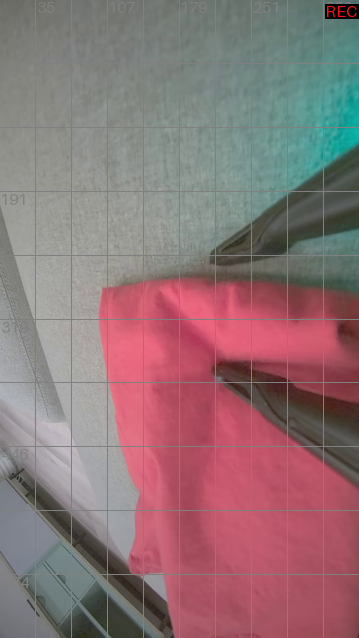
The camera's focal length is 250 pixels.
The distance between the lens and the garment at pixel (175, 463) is ten centimetres.
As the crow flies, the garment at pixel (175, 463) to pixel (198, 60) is fifteen centimetres.
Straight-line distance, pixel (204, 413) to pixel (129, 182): eleven centimetres.
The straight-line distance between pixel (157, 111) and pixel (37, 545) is two hundred seventy-two centimetres.
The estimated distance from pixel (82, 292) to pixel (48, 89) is eleven centimetres.
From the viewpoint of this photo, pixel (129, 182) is eleven centimetres away.
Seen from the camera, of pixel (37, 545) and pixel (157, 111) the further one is pixel (37, 545).
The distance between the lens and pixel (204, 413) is ten centimetres.
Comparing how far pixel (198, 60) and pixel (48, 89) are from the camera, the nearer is pixel (198, 60).
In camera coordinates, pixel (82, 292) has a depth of sixteen centimetres.
